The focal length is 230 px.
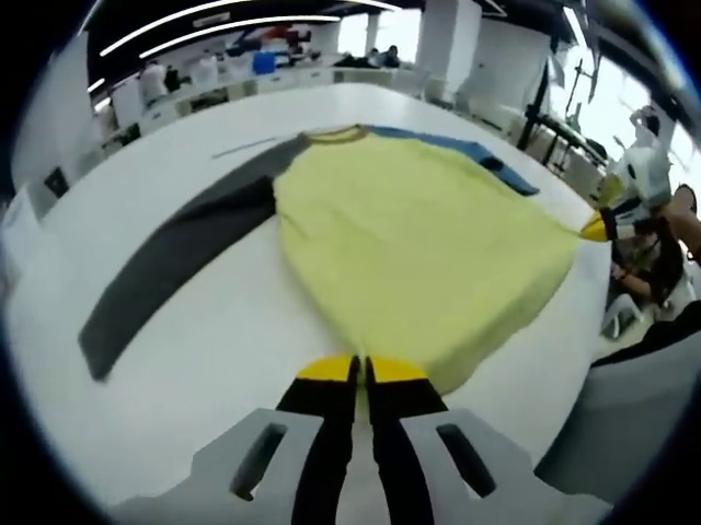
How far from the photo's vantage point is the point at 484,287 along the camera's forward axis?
17.6 cm

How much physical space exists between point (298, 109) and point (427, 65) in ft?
13.932

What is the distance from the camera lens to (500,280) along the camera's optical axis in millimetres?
182

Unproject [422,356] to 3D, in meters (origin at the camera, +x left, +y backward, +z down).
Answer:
(-0.040, -0.133, 0.062)

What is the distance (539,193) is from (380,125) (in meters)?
0.359

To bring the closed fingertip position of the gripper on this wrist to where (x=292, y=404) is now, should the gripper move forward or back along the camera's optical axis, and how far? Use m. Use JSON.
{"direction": "back", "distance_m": 0.055}

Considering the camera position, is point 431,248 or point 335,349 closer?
point 335,349

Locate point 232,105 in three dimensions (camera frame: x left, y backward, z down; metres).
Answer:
(0.447, -0.603, -0.538)

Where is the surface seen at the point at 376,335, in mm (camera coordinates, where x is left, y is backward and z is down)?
(-11, -142, 49)

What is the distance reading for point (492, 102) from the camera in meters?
3.113

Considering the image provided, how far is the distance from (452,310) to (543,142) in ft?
6.216

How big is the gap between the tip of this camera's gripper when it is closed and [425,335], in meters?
0.051

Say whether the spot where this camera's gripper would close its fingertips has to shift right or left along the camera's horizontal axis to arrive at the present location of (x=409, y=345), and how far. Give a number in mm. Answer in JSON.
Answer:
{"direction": "right", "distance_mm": 34}

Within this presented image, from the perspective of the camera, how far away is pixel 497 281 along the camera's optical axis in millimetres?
181

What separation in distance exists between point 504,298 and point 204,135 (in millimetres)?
641

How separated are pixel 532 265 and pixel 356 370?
0.705ft

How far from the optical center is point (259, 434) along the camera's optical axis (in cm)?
4.9

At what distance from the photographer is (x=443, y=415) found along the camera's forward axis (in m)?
0.061

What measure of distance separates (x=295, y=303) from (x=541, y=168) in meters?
0.660

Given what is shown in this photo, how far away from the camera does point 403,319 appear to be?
151mm

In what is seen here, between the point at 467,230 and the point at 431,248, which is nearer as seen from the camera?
the point at 431,248

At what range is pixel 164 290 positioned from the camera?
0.156 meters

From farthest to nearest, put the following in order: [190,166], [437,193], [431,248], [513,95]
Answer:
[513,95] > [190,166] > [437,193] > [431,248]

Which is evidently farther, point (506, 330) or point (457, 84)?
point (457, 84)

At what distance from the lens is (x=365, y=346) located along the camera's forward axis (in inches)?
5.34

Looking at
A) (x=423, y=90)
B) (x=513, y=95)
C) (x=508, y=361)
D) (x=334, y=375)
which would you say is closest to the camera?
(x=334, y=375)

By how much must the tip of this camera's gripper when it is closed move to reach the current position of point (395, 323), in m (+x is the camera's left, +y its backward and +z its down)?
(-0.027, -0.025, -0.007)
